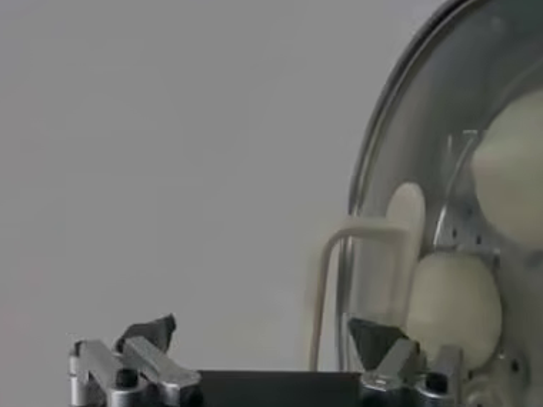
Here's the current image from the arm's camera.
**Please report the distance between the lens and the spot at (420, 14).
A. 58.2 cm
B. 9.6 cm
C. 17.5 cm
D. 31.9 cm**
A

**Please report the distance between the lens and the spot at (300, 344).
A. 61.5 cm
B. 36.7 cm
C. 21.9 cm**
A

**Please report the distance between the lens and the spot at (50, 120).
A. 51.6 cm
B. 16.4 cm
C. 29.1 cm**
A

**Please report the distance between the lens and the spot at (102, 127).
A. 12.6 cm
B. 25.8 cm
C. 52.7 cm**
C

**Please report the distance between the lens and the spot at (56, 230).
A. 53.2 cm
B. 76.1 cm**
A

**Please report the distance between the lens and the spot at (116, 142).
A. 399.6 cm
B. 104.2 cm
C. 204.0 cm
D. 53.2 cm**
D

